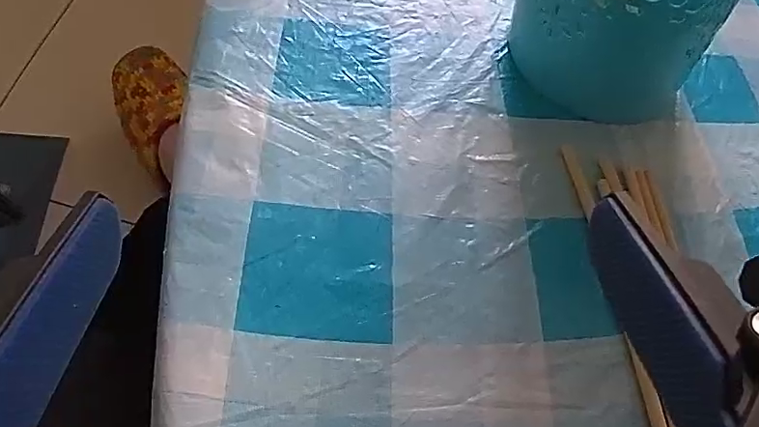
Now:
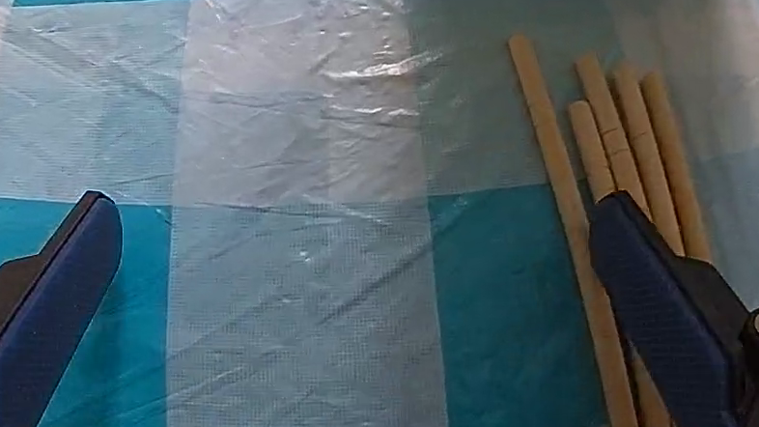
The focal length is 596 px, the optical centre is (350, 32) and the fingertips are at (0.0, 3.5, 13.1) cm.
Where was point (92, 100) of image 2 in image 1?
[337, 156]
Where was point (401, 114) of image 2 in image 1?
[510, 180]
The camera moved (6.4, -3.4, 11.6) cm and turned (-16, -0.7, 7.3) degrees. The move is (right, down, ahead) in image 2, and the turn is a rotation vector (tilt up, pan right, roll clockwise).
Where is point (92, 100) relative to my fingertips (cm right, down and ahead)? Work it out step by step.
Same point in image 1: (337, 156)
Lens distortion: too large to triangulate
Estimated depth ~ 13.7 cm
Right of the camera ~ -6.4 cm
Down from the camera ~ 1.7 cm
From the fingertips = (right, down, depth) - fingertips = (-6.4, 1.7, 13.7) - (0.0, 3.5, 13.1) = (-6.4, -1.8, 0.6) cm
Is that point where the fingertips would close? no
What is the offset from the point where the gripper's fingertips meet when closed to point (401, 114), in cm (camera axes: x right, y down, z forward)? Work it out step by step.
Same point in image 1: (510, 180)
Lens distortion: too large to triangulate
Estimated depth ~ 13.5 cm
Right of the camera = (x - centre x) * depth / focal length = (401 - 350) * 13.5 / 596 = 1.2 cm
Down from the camera = (y - centre y) * depth / focal length = (114 - 32) * 13.5 / 596 = 1.9 cm
From the fingertips = (right, down, depth) - fingertips = (1.2, 1.9, 13.5) - (0.0, 3.5, 13.1) = (1.2, -1.6, 0.4) cm
Is that point where the fingertips would close? maybe
